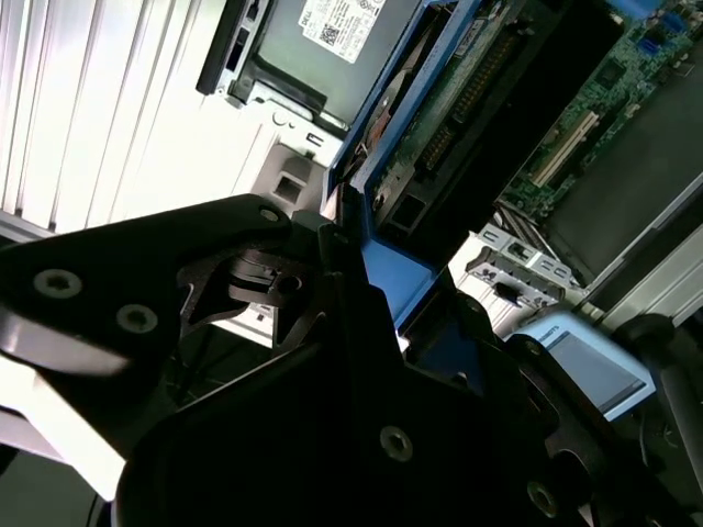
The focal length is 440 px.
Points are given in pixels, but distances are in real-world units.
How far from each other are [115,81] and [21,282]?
1.524ft

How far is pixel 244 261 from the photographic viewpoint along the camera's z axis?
0.108 meters

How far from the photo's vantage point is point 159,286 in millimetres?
76

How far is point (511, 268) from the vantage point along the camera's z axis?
0.389 m

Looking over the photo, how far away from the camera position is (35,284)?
0.214ft

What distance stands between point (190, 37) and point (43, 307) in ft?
1.434

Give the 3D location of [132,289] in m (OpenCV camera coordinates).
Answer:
(-0.036, 0.005, 0.072)

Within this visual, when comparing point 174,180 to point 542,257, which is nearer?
point 542,257

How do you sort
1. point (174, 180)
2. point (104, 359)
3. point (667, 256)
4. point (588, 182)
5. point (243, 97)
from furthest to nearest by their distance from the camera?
point (174, 180) > point (588, 182) > point (667, 256) > point (243, 97) > point (104, 359)

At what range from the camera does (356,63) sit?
0.282m

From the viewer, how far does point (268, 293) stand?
115 millimetres

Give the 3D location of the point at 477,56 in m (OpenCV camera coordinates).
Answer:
(0.035, -0.057, 0.119)

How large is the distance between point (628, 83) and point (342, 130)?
30.5 cm

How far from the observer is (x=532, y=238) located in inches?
16.56

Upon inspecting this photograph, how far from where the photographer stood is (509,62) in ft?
0.373

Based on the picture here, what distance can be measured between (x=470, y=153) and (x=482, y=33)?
3.4cm

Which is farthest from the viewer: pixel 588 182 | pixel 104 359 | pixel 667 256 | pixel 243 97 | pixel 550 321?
pixel 550 321

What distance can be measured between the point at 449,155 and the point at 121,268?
0.299 feet

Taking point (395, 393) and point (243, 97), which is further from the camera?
point (243, 97)

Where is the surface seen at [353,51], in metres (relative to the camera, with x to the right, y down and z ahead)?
(0.002, -0.136, 0.278)

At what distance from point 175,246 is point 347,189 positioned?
0.084 metres

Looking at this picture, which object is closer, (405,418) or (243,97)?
(405,418)

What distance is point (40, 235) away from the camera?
0.535m
